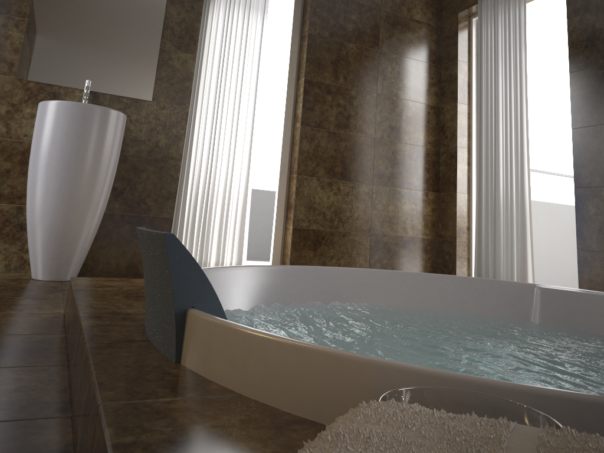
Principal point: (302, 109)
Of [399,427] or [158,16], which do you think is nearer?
[399,427]

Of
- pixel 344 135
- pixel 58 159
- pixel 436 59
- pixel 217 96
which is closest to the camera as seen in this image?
pixel 58 159

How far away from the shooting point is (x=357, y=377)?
62cm

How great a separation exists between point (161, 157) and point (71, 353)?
2.08m

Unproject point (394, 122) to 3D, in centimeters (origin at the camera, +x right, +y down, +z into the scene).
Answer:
(73, 11, 403)

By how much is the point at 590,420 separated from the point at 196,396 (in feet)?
1.56

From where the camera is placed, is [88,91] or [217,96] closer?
[88,91]

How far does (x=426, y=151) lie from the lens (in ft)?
13.5

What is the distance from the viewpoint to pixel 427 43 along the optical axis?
4.32 meters

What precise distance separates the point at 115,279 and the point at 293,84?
2.21 m

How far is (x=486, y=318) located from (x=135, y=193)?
6.88 ft

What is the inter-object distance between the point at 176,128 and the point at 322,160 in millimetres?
1068

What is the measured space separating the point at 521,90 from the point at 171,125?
7.70ft

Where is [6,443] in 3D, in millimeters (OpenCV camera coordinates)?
(-453, 514, 783)

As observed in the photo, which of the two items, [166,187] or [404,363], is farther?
[166,187]

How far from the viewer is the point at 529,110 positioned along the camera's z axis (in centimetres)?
406

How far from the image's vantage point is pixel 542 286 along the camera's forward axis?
2.01m

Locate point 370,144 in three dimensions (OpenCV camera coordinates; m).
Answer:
(0.53, 0.27, 3.90)

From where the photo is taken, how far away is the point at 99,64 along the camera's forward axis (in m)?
3.14

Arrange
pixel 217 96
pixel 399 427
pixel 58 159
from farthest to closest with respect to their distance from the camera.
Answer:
pixel 217 96, pixel 58 159, pixel 399 427

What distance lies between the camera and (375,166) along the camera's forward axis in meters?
3.88

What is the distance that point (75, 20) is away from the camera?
3.12 m

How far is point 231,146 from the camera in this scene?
3.41 metres
